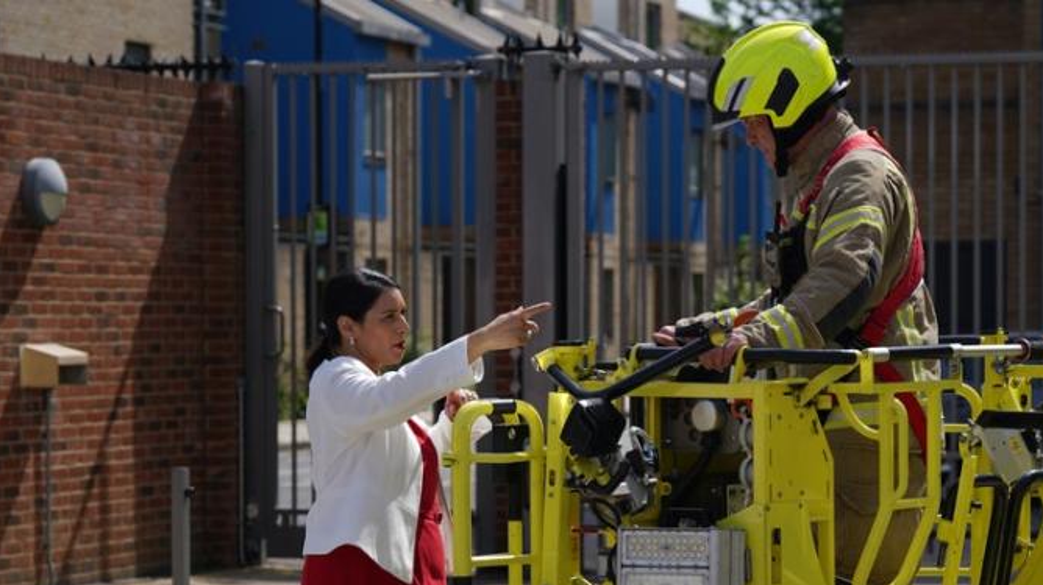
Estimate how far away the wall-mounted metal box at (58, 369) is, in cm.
1525.0
